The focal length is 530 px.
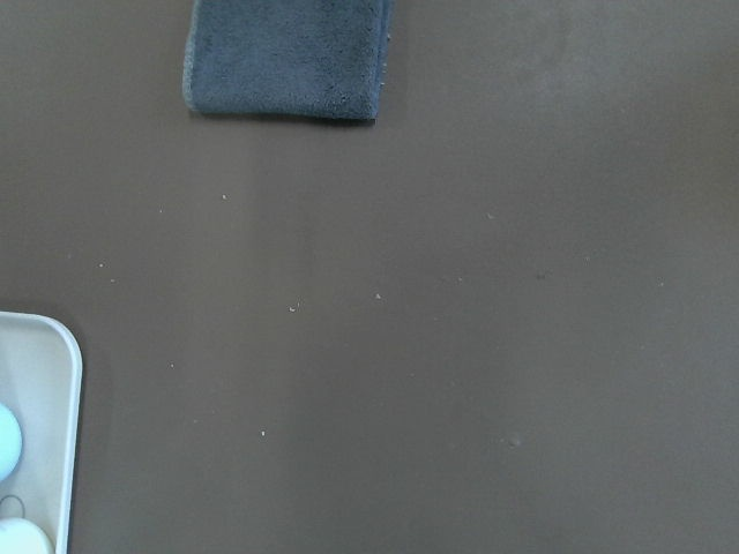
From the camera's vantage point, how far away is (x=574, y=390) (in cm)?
29.5

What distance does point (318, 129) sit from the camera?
330 millimetres

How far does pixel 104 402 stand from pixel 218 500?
9.9 cm

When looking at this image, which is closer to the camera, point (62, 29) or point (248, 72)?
point (248, 72)

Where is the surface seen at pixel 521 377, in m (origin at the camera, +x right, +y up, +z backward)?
(0.084, -0.058, -0.300)

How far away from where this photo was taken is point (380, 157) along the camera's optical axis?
1.056ft

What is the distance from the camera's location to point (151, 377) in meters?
0.34

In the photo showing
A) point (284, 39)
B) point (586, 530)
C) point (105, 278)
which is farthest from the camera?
point (105, 278)

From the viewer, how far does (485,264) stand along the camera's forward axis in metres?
0.31

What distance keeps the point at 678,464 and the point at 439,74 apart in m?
0.26

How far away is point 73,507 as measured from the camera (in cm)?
34.7

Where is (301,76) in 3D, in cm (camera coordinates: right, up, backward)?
(-4.2, 12.0, -32.2)

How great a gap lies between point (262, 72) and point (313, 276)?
12.9 cm

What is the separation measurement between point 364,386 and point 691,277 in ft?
0.62

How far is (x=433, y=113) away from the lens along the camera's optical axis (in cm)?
31.8

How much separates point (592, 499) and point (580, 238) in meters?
0.14

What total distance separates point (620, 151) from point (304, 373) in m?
0.22

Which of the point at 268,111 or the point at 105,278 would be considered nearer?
the point at 268,111

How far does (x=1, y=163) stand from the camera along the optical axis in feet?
1.22

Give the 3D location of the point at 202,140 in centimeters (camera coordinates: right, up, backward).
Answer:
(-10.8, 8.7, -34.4)

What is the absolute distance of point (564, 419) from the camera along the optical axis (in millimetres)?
295

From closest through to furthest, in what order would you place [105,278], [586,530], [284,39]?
[586,530], [284,39], [105,278]

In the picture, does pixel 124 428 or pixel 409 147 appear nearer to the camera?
pixel 409 147
